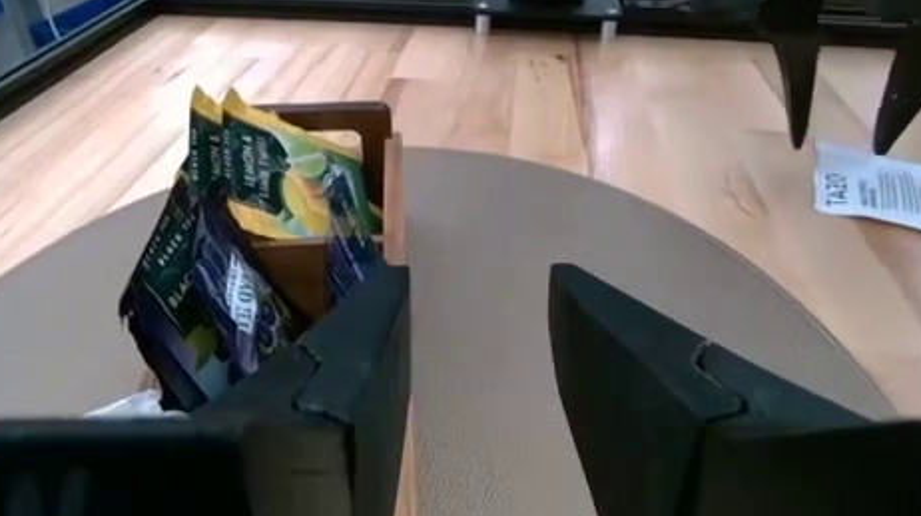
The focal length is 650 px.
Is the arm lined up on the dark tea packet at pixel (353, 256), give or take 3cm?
no
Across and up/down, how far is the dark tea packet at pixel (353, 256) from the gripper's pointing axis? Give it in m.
left by 0.037m, then down by 0.051m
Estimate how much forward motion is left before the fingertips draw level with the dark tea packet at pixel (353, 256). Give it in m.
around 0.121m
